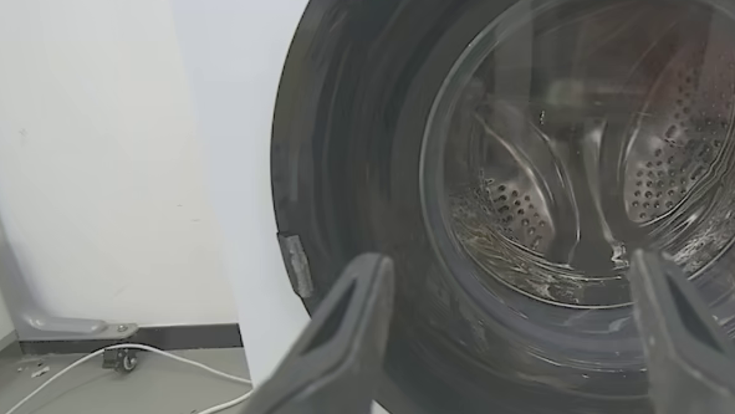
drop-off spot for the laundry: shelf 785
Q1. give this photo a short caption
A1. gripper facing a front-loading washing machine

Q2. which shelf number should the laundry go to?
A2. it should go to shelf 785.

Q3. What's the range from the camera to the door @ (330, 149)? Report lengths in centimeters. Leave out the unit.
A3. 42.6

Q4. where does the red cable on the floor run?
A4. the cable on the floor is white, not red, and it runs along the lower left toward the machine.

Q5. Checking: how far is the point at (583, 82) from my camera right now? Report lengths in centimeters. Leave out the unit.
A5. 43.7

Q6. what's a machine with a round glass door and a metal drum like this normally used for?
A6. washing clothes

